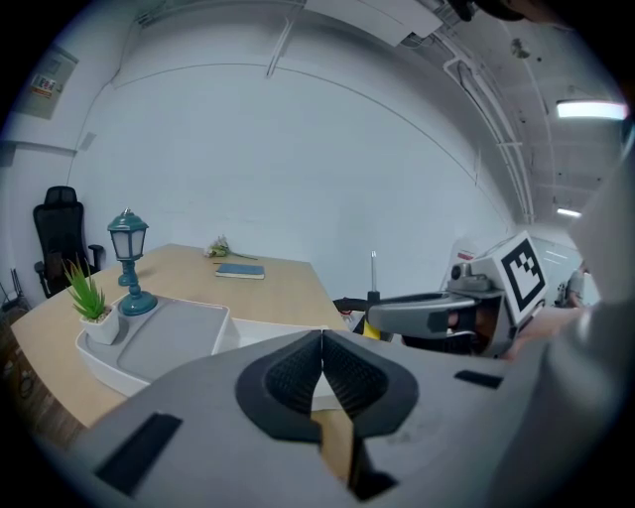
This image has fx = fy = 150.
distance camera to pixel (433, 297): 0.16m.
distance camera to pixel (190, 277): 0.49m.
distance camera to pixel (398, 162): 1.04m.
